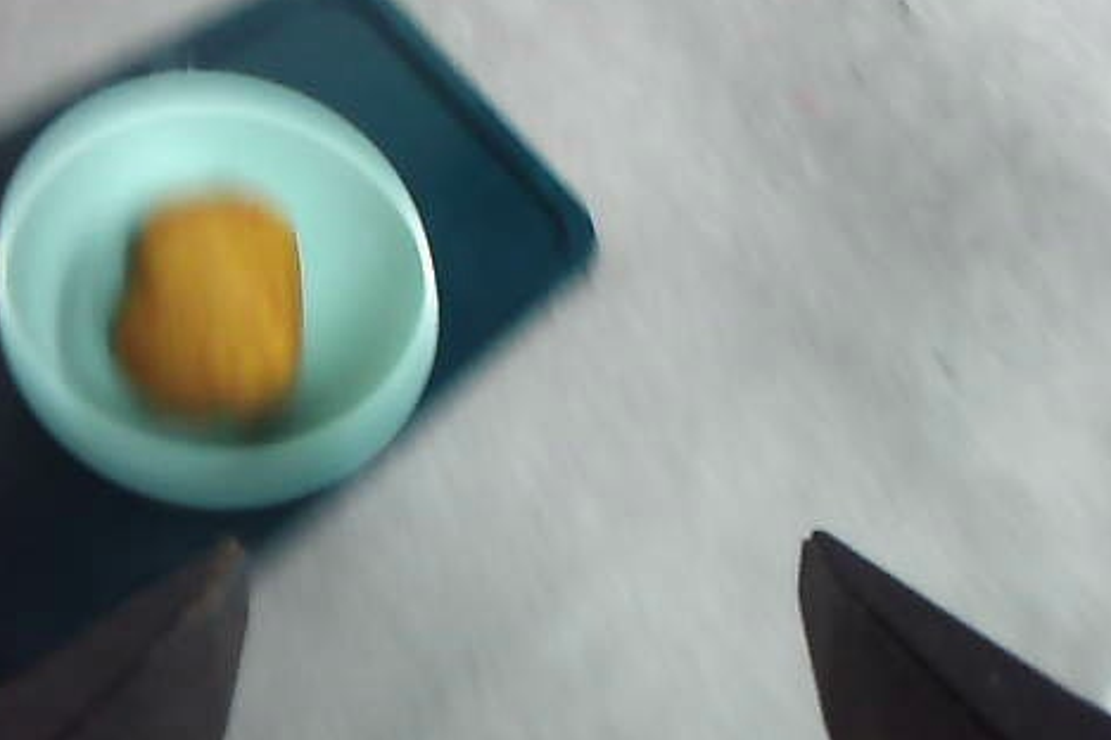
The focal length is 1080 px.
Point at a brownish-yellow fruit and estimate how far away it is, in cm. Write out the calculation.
Position in the image: (207, 311)
Edge pixels: (199, 426), (223, 190)
Span in pixels = sqrt((223 - 199)**2 + (426 - 190)**2) = 237 px
True span ~ 7.3 cm
Distance = focal length * true span / span in pixels = 1080 * 7.3 / 237 = 33.3 cm
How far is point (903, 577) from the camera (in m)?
0.414
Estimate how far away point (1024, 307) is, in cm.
49.5
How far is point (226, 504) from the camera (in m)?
0.306
